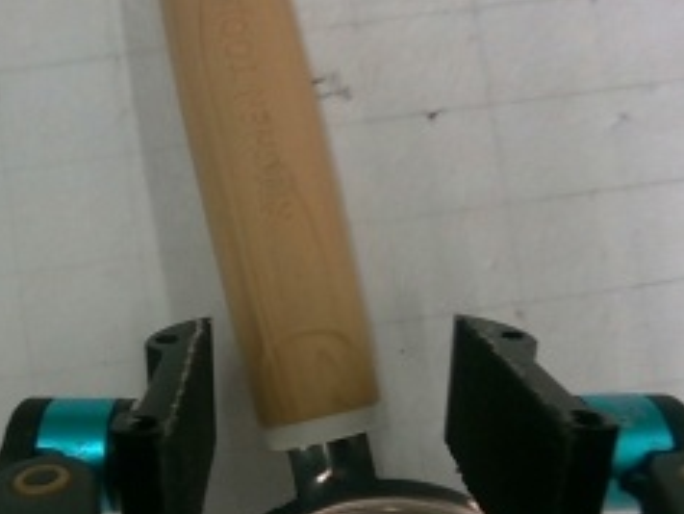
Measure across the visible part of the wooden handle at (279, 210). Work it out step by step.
True size ≈ 2.2 cm
Endpoints: (209, 227), (338, 197)
Apparent size = sqrt((338 - 209)^2 + (227 - 197)^2) = 132 px
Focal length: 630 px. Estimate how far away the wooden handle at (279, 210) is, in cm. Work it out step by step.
Depth = focal length * true size / apparent size = 630 * 2.2 / 132 = 10.5 cm
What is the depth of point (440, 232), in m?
0.119
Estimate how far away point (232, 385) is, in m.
0.119
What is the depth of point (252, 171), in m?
0.101
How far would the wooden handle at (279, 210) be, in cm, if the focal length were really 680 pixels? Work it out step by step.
Depth = focal length * true size / apparent size = 680 * 2.2 / 132 = 11.3 cm
